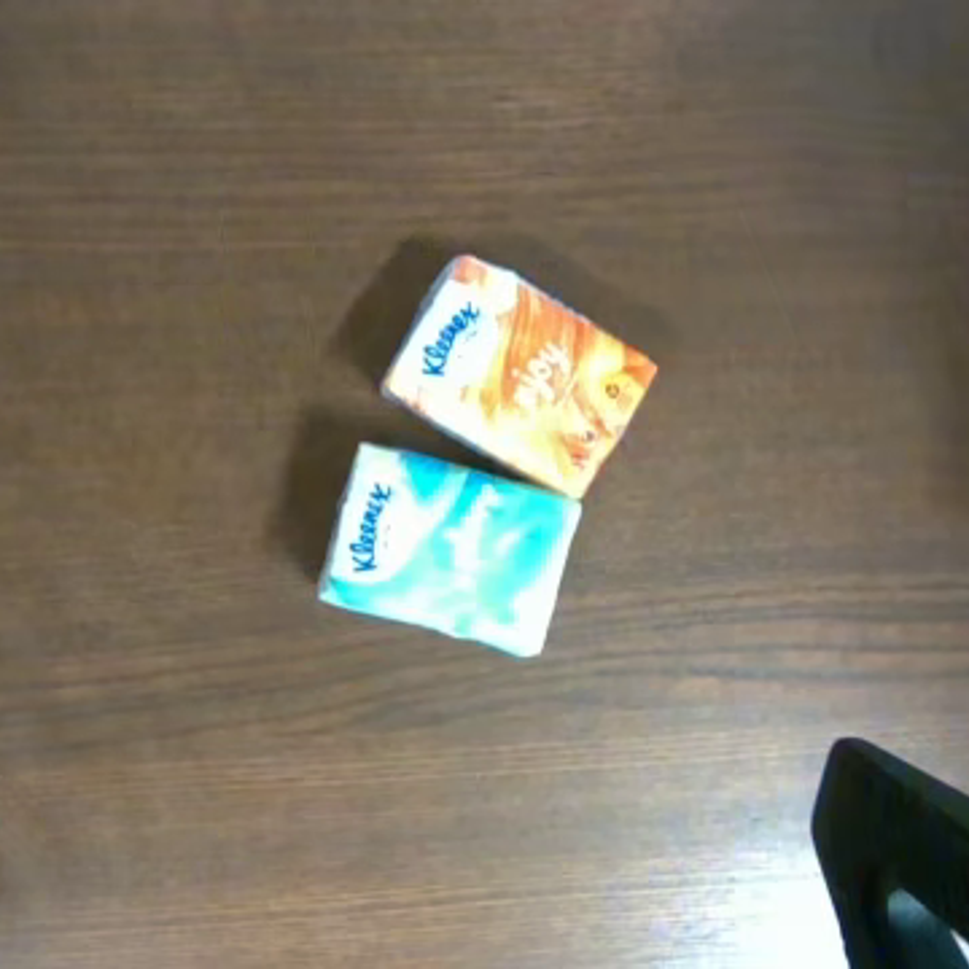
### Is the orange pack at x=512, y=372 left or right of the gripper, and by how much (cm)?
right by 3.9 cm

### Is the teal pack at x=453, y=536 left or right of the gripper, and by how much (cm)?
right by 1.9 cm

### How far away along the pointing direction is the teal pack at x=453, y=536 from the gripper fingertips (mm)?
168 mm

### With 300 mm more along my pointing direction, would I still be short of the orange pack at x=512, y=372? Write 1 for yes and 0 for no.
0

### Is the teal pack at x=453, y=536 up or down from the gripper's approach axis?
down

